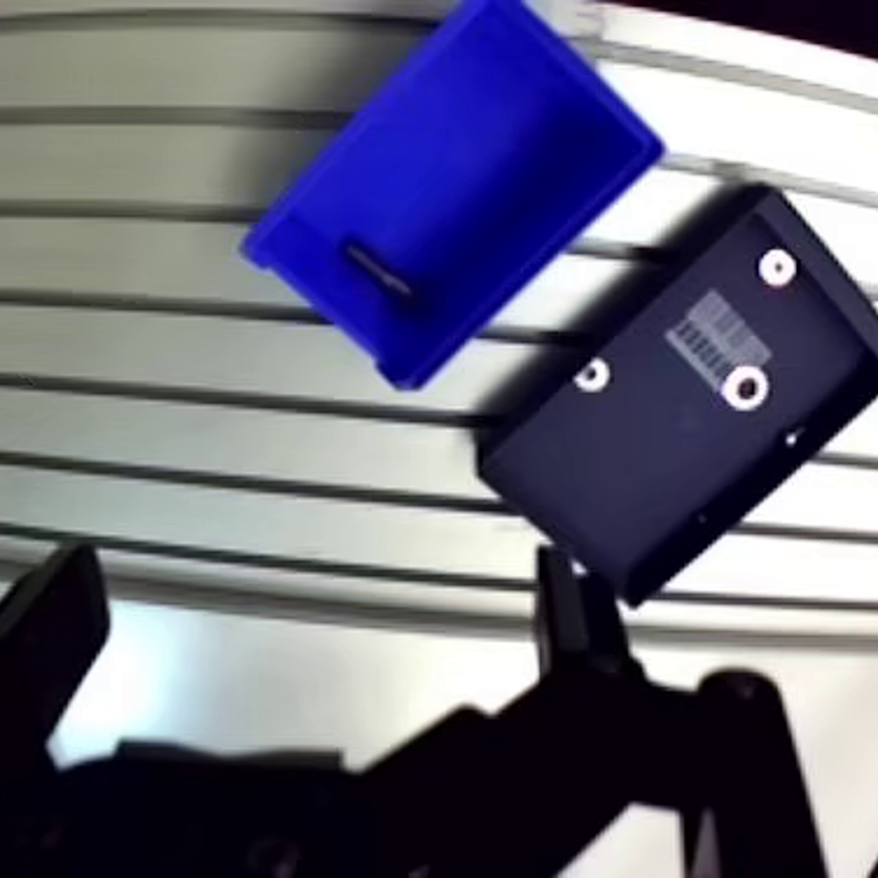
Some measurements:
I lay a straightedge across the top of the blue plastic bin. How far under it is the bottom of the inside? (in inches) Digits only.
3
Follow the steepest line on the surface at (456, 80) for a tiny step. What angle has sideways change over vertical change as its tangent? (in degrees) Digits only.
87
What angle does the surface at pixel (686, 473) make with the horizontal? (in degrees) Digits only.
1
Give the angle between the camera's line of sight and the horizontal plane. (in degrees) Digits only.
66
